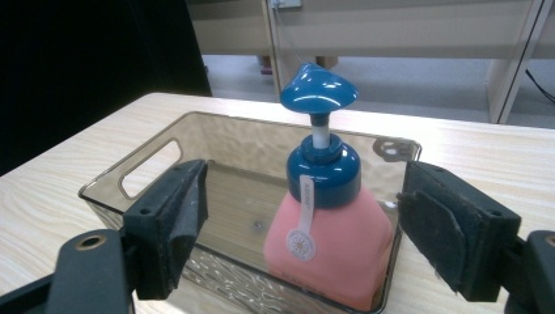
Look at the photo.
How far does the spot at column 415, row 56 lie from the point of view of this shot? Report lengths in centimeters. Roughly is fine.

Around 138 cm.

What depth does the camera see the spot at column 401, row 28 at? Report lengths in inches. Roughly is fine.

Around 52 in.

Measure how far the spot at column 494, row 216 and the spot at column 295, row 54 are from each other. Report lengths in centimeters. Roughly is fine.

Around 169 cm.

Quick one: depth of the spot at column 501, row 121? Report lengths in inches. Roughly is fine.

Around 54 in.

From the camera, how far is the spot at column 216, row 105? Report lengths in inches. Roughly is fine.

Around 21 in.

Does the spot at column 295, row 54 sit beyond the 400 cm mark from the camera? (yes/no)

No.

